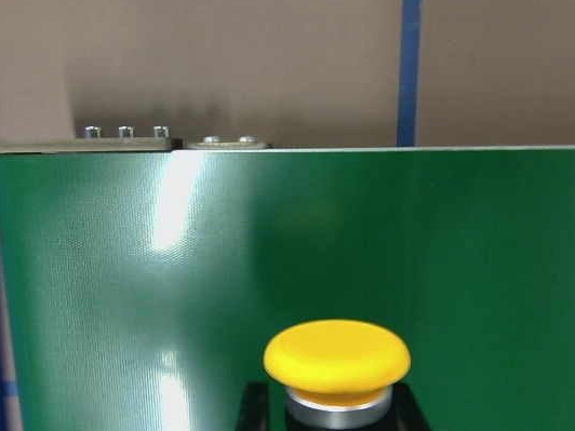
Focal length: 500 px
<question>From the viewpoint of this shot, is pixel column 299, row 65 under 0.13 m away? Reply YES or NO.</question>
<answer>NO</answer>
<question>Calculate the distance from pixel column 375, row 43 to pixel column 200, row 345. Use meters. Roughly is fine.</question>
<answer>0.18 m</answer>
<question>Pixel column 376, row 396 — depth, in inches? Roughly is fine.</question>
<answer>5 in</answer>
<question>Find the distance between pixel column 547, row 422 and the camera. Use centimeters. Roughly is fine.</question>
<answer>22 cm</answer>
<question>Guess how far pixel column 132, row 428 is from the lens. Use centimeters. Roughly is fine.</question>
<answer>23 cm</answer>
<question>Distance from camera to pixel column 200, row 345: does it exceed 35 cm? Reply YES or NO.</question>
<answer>NO</answer>
